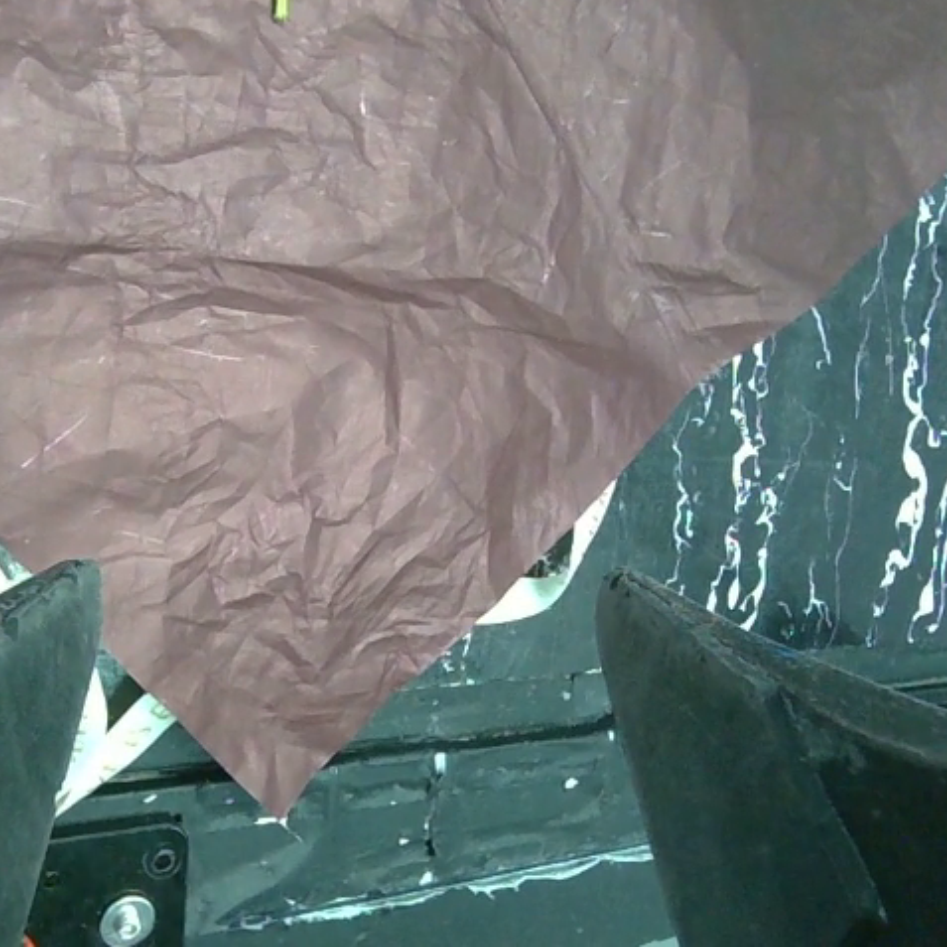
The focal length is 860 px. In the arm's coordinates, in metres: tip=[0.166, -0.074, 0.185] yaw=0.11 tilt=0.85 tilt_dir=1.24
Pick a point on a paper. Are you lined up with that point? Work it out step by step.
Paper: at (276, 292)
Going straight down, the gripper lands at: (145, 476)
Gap right in the image ≈ 0.051 m
Gap up in the image ≈ 0.064 m
Image right, in the arm's axes = (cos(yaw), sin(yaw)) = (cos(0.11), sin(0.11)) = (0.994, 0.110)
Image up, in the arm's axes = (-sin(yaw), cos(yaw)) = (-0.110, 0.994)
Move = gap right × image right + gap up × image up = 0.051 × (0.994, 0.110) + 0.064 × (-0.110, 0.994) = (0.044, 0.069) m
Target = tip + move = (0.166, -0.074) + (0.044, 0.069) = (0.210, -0.005) m
Length of the move = √(0.044² + 0.069²) = 0.082 m
Lined up (within 0.02 m)? 0.082 ≥ 0.02, so no
